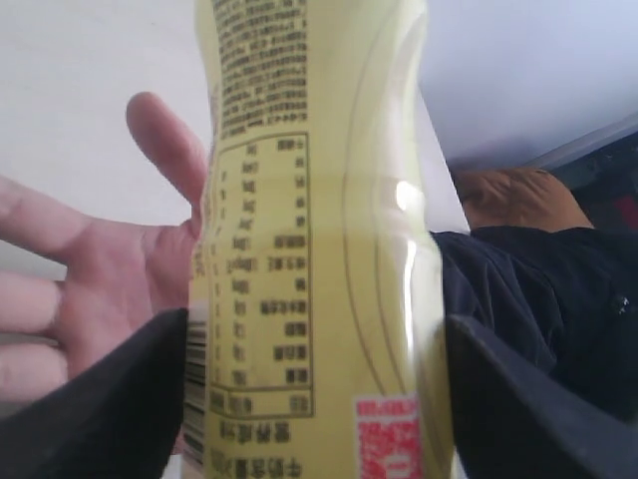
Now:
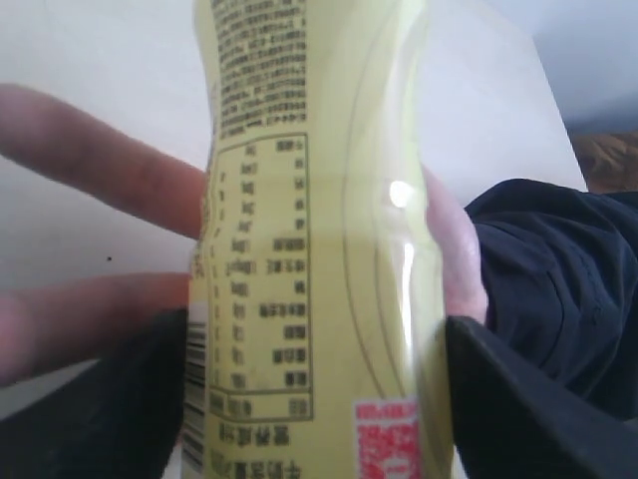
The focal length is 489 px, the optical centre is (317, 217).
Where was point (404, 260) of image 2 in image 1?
moved
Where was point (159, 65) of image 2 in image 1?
[31, 137]
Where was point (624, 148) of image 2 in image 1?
[508, 182]
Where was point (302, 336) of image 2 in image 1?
moved
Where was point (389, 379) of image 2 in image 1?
moved
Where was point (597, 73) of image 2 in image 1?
[479, 117]
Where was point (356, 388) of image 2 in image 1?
moved
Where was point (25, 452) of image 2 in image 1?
on the gripper
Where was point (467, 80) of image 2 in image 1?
hidden
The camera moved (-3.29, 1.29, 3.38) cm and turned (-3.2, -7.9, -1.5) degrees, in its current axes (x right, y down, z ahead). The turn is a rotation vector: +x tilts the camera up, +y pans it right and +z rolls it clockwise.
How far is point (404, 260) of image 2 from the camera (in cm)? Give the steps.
Same point in image 1: it moved, so can't triangulate
Estimated depth ≈ 8.3 cm
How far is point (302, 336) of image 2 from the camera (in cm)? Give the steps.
Same point in image 1: it moved, so can't triangulate
Estimated depth ≈ 7.6 cm
